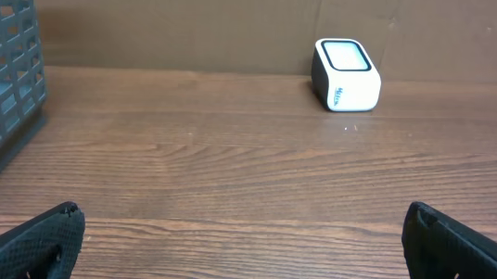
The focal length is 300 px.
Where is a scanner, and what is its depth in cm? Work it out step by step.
Pixel: (347, 75)
Opposite edges: (312, 75), (379, 75)
Size in the image = 379 - 312 = 67 px
True size ≈ 11.3 cm
Distance = focal length × true size / size in the image = 300 × 11.3 / 67 = 50.6 cm
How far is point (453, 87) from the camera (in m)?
0.617
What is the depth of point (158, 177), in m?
0.350
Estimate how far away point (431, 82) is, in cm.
63.5
